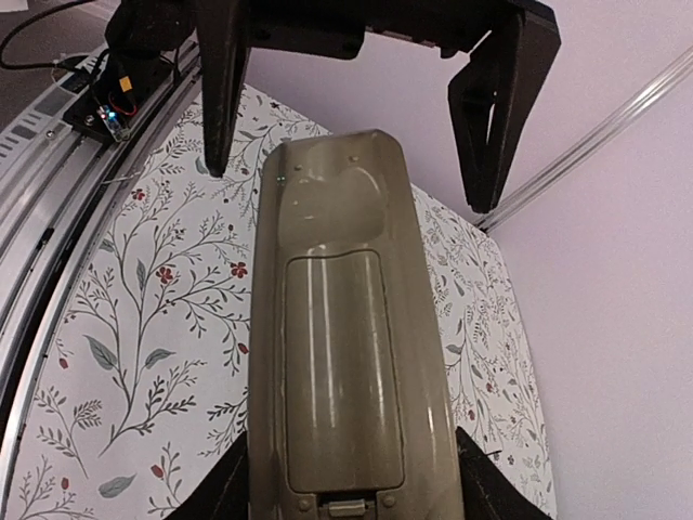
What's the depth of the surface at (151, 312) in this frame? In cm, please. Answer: 27.6 cm.
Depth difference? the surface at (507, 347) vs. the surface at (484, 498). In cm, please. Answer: 54.4 cm.
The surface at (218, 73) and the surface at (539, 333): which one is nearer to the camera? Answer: The surface at (218, 73).
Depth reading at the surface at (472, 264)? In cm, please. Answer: 68.4 cm.
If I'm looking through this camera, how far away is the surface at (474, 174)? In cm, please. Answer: 13.6 cm.
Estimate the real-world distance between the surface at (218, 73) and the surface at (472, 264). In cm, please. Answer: 65.2 cm.
